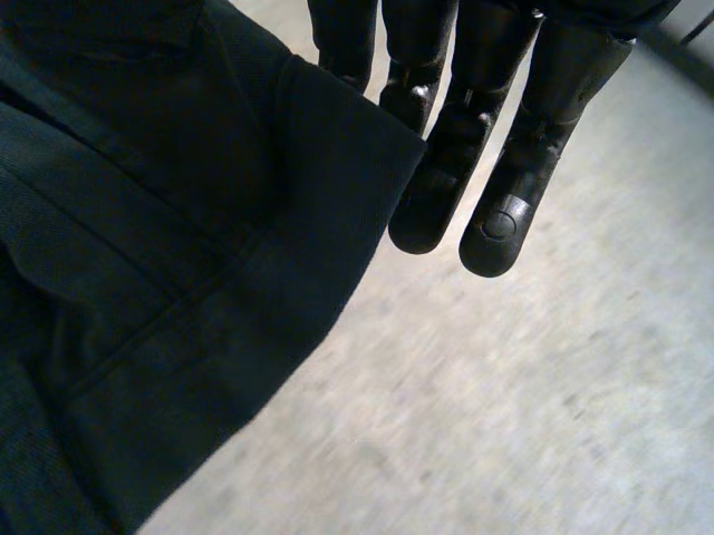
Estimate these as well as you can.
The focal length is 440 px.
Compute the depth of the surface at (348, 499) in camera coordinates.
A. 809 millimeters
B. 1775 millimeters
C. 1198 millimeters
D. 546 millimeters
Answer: D.
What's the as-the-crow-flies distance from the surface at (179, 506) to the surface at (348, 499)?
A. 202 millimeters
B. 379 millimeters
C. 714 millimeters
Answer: A.
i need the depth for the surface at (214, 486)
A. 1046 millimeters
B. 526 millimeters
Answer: B.
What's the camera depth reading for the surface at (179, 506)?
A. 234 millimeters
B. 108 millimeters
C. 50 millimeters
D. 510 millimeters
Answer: D.
